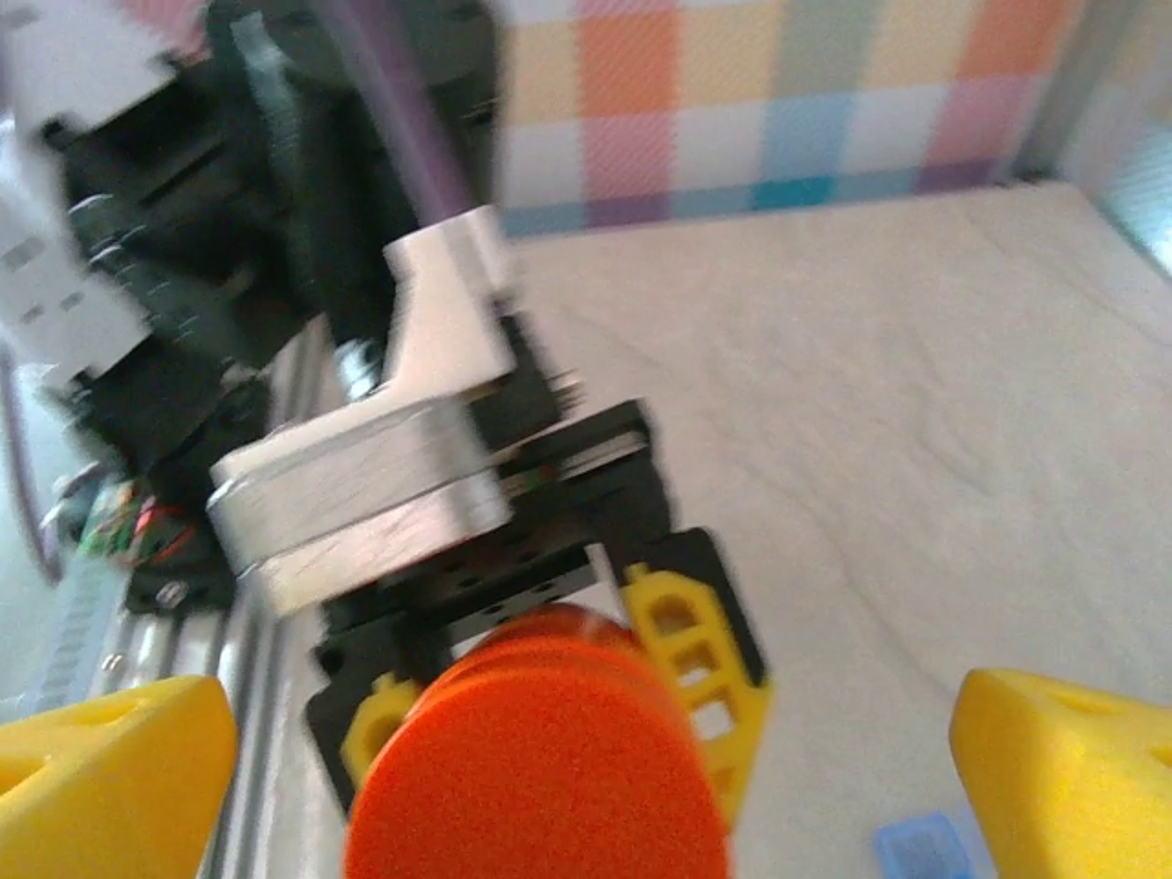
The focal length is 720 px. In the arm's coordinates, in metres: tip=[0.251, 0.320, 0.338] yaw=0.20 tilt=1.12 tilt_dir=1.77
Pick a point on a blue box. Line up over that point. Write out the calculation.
Blue box: pixel (925, 852)
Going straight down, the gripper lands at: (588, 714)
Offset right in the image ≈ 0.170 m
Offset up in the image ≈ 0.027 m, after correcting for the viewing angle (in raw pixels, the point is below the landing spot)
Image right, in the arm's axes = (cos(yaw), sin(yaw)) = (cos(0.20), sin(0.20)) = (0.980, 0.199)
Image up, in the arm's axes = (-sin(yaw), cos(yaw)) = (-0.199, 0.980)
Move = offset right * image right + offset up * image up = 0.170 * (0.980, 0.199) + 0.027 * (-0.199, 0.980) = (0.161, 0.060) m
New position = tip + move = (0.251, 0.320) + (0.161, 0.060) = (0.412, 0.380) m
Distance to move = sqrt(0.161^2 + 0.060^2) = 0.172 m
Lined up already (within 0.02 m)? 0.172 >= 0.02, so no
